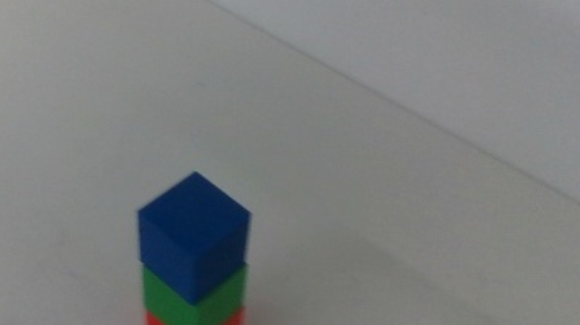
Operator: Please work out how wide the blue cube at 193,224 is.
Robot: 2.7 inches.
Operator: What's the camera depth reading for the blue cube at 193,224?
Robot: 17.1 inches.
